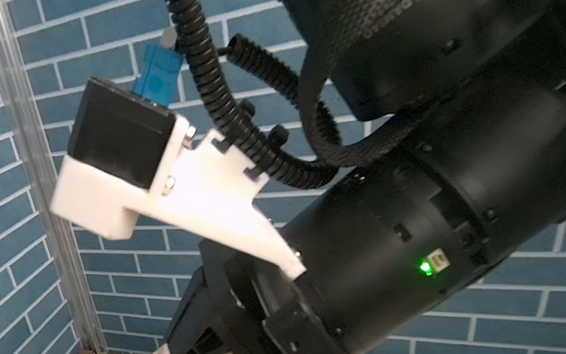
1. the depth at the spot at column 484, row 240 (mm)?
About 151mm.
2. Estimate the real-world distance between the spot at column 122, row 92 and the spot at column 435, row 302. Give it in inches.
About 4.8in.
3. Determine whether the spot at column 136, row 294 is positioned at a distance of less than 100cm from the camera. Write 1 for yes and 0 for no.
1
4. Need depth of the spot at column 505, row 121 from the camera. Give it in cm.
Its depth is about 15.1cm.
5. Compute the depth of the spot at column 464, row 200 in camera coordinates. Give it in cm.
14.7cm, roughly.
